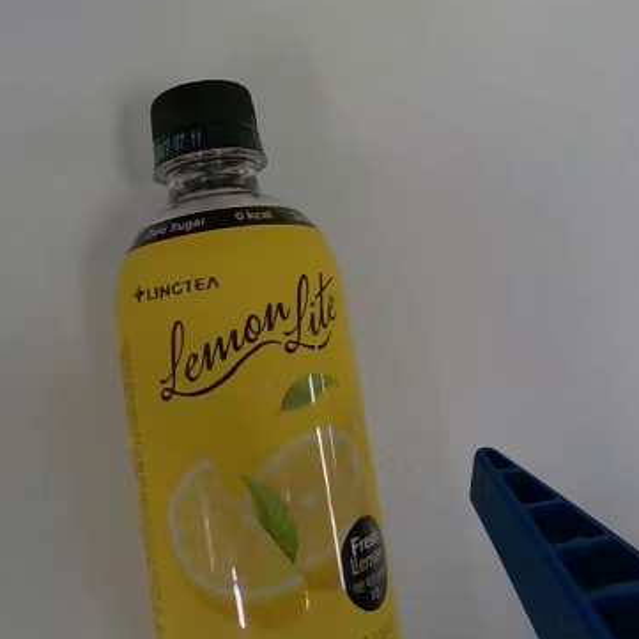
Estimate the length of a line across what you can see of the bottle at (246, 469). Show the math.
Physical size ≈ 5.8 cm
Endpoints: (138, 485), (368, 453)
Size in the image = √((368 - 138)² + (485 - 453)²) = 232 px
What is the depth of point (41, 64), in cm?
23.0
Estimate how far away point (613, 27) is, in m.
0.270
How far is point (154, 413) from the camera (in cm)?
16.9
